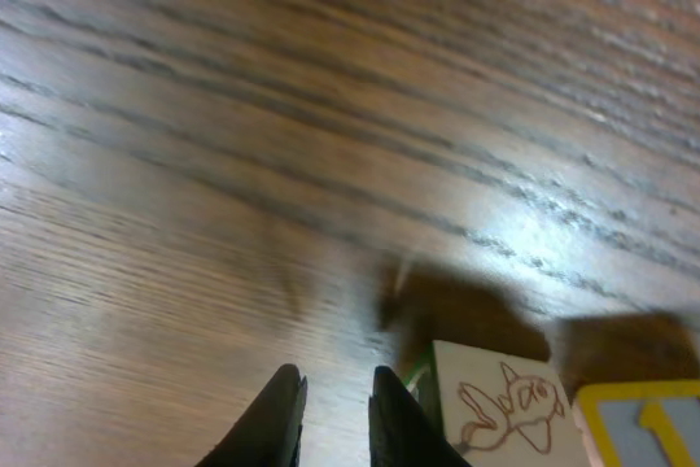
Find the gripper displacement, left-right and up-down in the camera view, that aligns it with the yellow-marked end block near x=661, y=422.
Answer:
0.074 meters right; 0.006 meters down.
